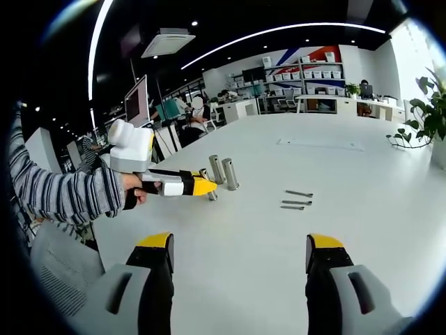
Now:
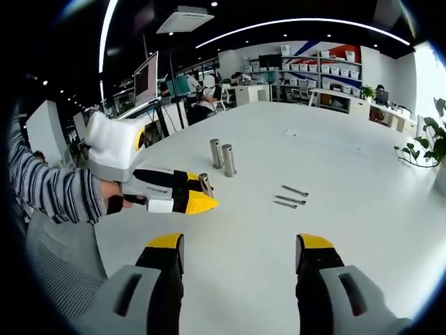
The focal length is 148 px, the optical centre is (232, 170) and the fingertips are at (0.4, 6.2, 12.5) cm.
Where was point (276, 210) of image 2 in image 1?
[283, 214]
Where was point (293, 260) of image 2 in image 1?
[303, 261]
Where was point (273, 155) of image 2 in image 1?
[271, 164]
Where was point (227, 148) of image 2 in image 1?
[227, 162]
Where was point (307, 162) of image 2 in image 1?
[305, 165]
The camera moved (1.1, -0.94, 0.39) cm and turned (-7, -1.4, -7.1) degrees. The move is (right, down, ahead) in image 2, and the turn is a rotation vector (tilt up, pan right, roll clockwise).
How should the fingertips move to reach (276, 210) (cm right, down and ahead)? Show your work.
Match in image 1: (283, 214)
Lens distortion: small
With the camera's turn undone = (283, 214) rotated by (7, 1.4, 7.1) degrees = (281, 201)
Disparity in y = 201 - 210 = -9 px, too small to triangulate
Depth ≈ 21.5 cm
Right of the camera ≈ 6.9 cm
Down from the camera ≈ 6.1 cm
From the fingertips = (right, down, depth) - fingertips = (6.9, 6.1, 21.5) - (0.4, 6.2, 12.5) = (6.5, -0.1, 9.0) cm
Between the fingers? no
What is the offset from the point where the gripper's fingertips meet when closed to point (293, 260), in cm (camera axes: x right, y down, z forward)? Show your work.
Match in image 1: (303, 261)
Lens distortion: too large to triangulate
Depth ≈ 14.5 cm
Right of the camera ≈ 7.4 cm
Down from the camera ≈ 10.9 cm
From the fingertips = (right, down, depth) - fingertips = (7.4, 10.9, 14.5) - (0.4, 6.2, 12.5) = (7.0, 4.7, 2.0) cm
Between the fingers? no
